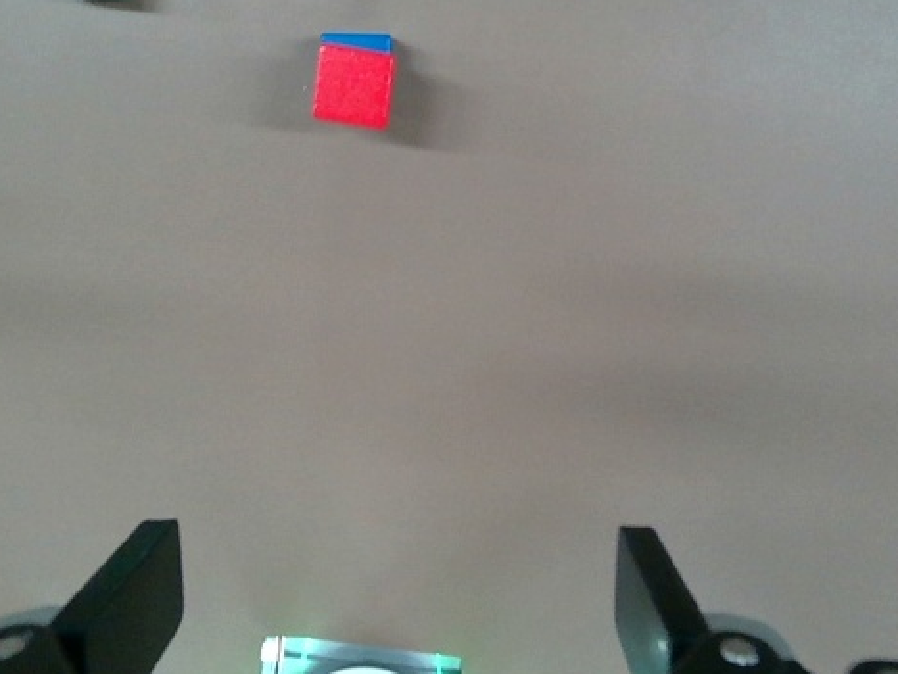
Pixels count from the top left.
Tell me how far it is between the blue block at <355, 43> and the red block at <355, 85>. Estimated: 0.036 m.
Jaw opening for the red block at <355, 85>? Approximately 0.053 m.
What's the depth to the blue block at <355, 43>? Estimated at 0.523 m.
